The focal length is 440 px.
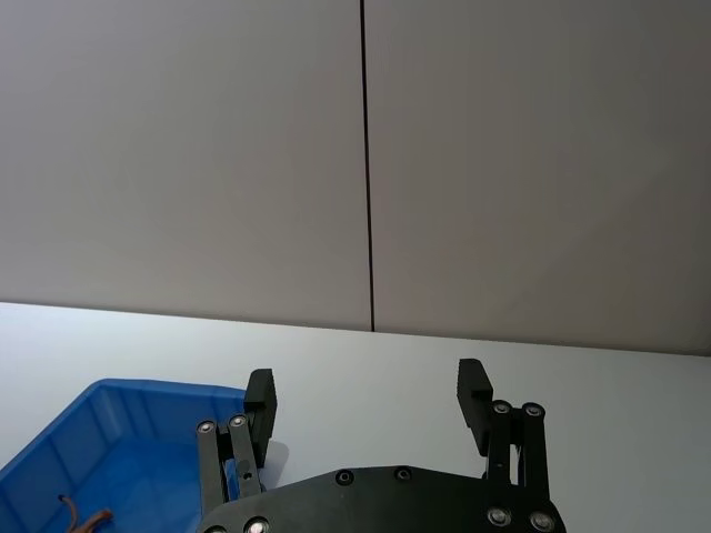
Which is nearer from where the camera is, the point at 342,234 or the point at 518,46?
the point at 518,46

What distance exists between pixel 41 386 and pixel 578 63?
704 millimetres

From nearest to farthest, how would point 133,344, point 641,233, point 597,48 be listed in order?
point 597,48 → point 641,233 → point 133,344

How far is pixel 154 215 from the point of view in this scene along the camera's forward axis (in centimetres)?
61.0

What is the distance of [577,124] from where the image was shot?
1.469ft

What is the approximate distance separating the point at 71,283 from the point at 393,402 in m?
0.553

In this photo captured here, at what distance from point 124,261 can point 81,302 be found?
126 mm

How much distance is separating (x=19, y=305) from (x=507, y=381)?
749 millimetres

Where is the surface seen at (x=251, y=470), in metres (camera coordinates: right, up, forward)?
(-0.032, -0.064, 0.138)

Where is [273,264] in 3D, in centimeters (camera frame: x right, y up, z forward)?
(-11.0, 0.3, 60.5)

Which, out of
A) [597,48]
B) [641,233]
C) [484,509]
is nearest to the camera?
[484,509]

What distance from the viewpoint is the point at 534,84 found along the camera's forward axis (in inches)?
17.36

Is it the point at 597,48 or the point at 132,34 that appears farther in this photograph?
the point at 132,34

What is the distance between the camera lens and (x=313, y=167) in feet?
1.742

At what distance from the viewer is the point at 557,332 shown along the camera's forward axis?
0.557 m

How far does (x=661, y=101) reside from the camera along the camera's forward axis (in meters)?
0.422

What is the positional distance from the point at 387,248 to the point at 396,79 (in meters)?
0.199

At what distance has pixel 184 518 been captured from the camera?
14.45 inches

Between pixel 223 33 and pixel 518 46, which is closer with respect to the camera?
pixel 518 46

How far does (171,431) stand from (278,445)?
0.106 meters

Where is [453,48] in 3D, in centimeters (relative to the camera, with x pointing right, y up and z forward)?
(10.2, 22.3, 44.3)

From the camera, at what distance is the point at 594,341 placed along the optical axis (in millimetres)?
550

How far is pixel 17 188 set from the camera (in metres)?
0.632
